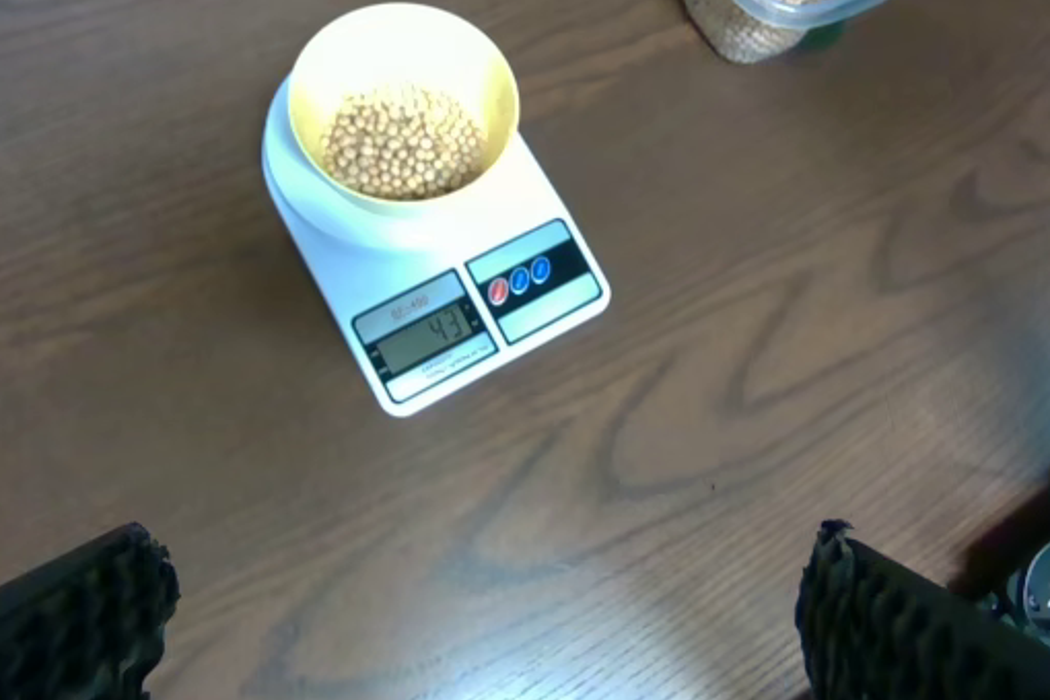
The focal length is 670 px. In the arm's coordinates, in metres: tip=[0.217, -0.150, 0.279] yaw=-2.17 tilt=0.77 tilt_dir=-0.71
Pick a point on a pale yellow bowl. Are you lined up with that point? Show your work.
Pale yellow bowl: at (313, 81)
Spot straight below the gripper: (435, 554)
Offset right in the image: about -0.075 m
Offset up in the image: about 0.242 m
Image right, in the arm's axes = (cos(yaw), sin(yaw)) = (cos(-2.17), sin(-2.17)) = (-0.564, -0.826)
Image up, in the arm's axes = (-sin(yaw), cos(yaw)) = (0.826, -0.564)
Move = offset right * image right + offset up * image up = -0.075 * (-0.564, -0.826) + 0.242 * (0.826, -0.564) = (0.242, -0.075) m
New position = tip + move = (0.217, -0.150) + (0.242, -0.075) = (0.459, -0.225) m
Length of the move = sqrt(0.242^2 + (-0.075)^2) = 0.253 m
Lined up (within 0.02 m)? 0.253 >= 0.02, so no
